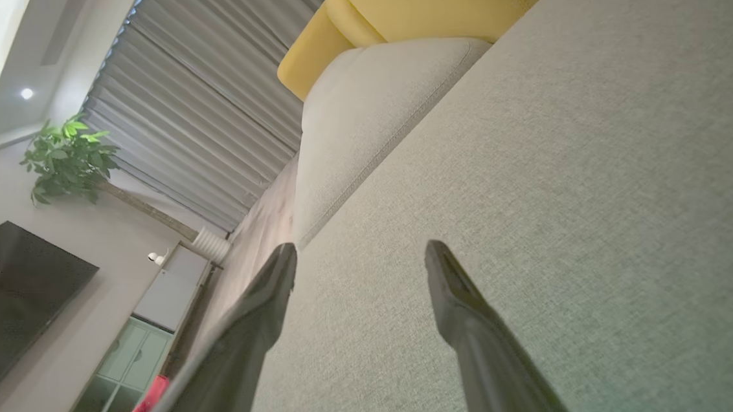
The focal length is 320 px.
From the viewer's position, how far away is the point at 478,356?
0.068 m

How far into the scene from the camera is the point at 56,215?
2.576 meters

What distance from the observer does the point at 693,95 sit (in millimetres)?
162

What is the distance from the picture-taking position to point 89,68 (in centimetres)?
318.4

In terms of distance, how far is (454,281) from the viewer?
8.8 centimetres

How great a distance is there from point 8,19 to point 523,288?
154.49 inches

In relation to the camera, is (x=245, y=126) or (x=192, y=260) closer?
(x=192, y=260)

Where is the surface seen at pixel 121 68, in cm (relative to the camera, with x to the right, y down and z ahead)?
(-255.7, -143.7, 326.0)

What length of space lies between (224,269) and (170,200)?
1.487 m

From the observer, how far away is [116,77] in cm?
328.5

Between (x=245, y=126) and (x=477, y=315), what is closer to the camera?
(x=477, y=315)

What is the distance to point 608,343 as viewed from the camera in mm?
129

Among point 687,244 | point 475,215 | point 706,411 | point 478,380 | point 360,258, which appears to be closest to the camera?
point 478,380

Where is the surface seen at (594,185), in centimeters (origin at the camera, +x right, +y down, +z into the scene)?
(12.2, -1.1, 17.4)

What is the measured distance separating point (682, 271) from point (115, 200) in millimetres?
4073

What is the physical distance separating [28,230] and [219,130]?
1963 millimetres

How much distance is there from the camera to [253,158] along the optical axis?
3819mm
